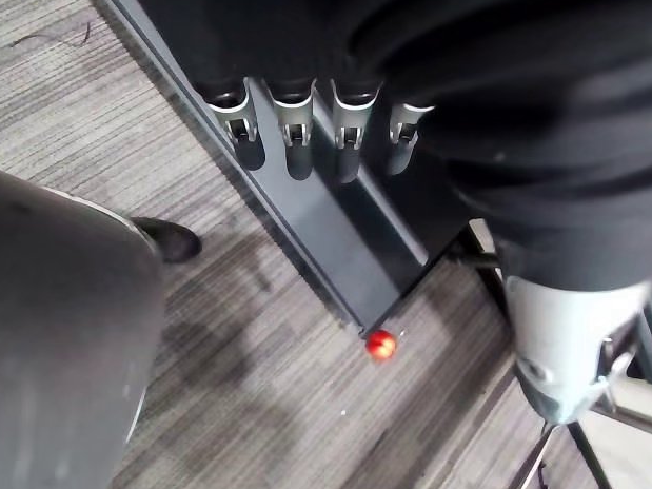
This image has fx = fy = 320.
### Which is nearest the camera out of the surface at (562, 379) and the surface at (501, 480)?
surface at (562, 379)

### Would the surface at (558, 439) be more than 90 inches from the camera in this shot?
no

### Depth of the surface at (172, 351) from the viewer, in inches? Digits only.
21.8

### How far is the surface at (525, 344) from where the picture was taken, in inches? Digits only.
4.4

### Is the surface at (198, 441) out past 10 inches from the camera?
yes

